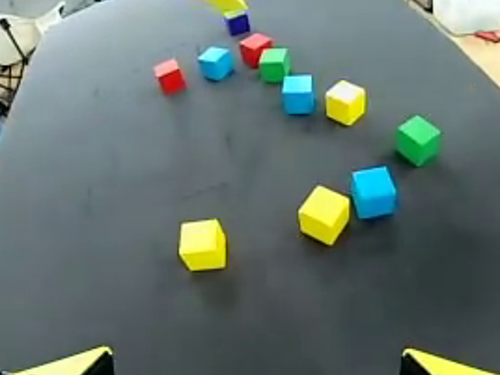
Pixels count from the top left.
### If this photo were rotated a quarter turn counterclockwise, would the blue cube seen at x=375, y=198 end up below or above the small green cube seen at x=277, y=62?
Above.

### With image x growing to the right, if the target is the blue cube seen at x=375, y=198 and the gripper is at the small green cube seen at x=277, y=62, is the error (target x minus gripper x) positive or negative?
Positive.

